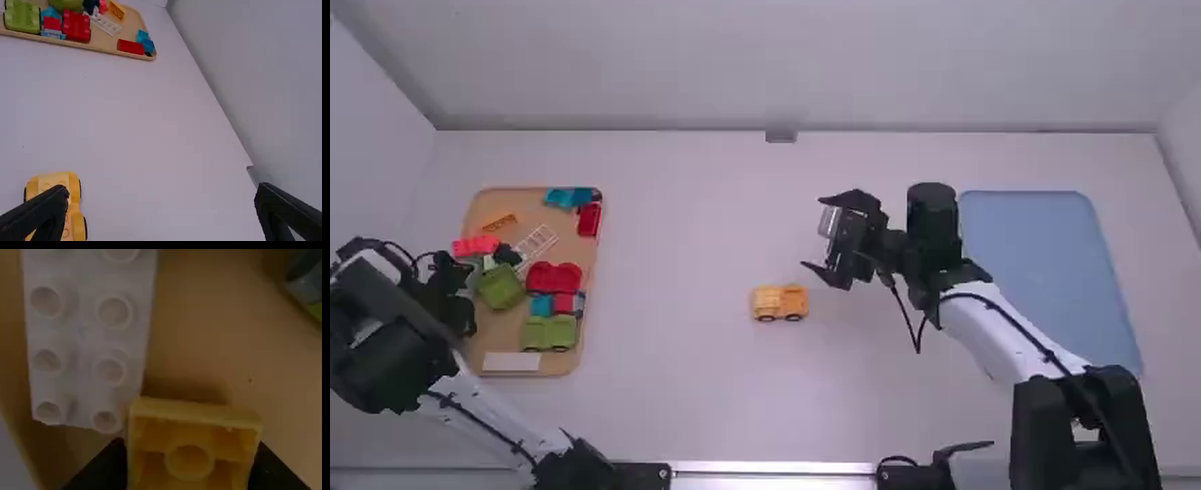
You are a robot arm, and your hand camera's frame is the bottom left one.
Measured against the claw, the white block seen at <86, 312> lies left.
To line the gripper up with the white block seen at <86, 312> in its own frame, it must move 4.8 cm up.
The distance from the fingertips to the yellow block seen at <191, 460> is 2.6 cm.
